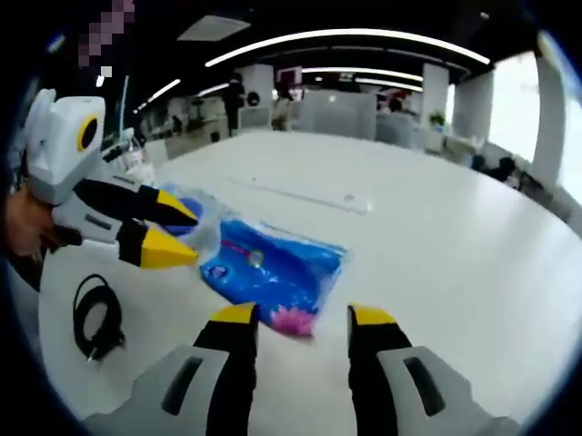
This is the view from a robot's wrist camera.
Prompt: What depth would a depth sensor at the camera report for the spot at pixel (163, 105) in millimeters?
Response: ~3573 mm

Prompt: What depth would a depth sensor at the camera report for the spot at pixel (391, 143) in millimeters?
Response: ~1451 mm

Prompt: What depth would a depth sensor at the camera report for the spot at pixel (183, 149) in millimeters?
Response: ~3748 mm

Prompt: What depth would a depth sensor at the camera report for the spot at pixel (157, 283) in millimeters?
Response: ~168 mm

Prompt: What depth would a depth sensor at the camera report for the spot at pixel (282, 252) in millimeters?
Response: ~175 mm

